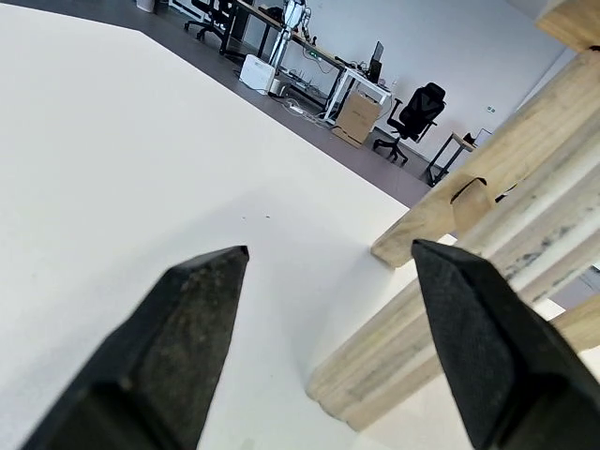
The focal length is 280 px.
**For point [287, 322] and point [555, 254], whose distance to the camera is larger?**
point [287, 322]

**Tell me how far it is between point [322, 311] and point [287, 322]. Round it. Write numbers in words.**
three centimetres

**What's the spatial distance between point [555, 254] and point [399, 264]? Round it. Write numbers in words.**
twenty-two centimetres

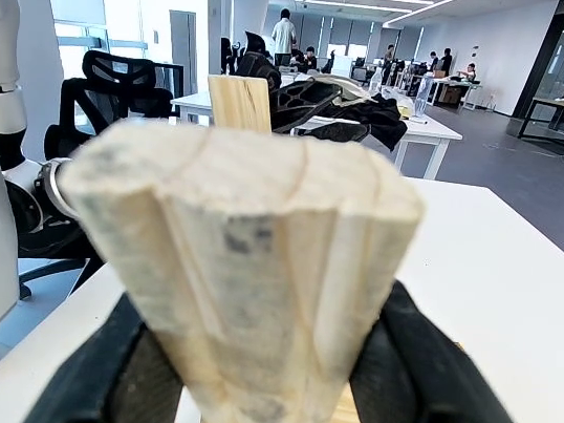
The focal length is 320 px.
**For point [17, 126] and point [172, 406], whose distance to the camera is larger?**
point [17, 126]

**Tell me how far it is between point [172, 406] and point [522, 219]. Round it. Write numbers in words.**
sixty-five centimetres

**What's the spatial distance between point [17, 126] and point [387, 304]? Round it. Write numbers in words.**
forty-four centimetres

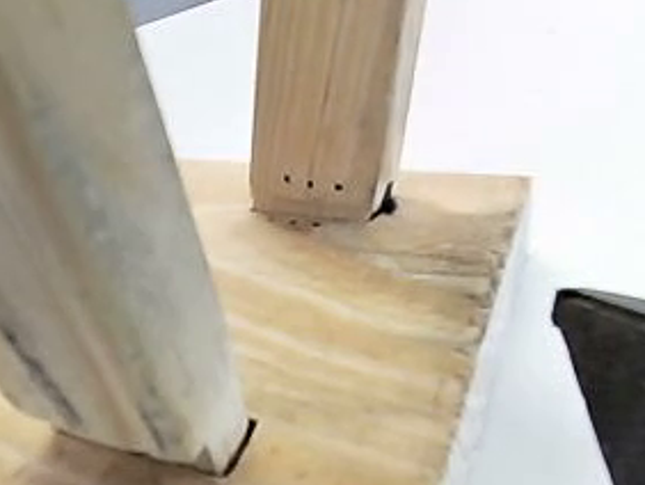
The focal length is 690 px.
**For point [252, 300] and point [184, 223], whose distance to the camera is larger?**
point [252, 300]

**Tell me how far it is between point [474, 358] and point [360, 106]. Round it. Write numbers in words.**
seven centimetres

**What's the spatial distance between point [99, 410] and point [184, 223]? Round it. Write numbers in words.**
three centimetres

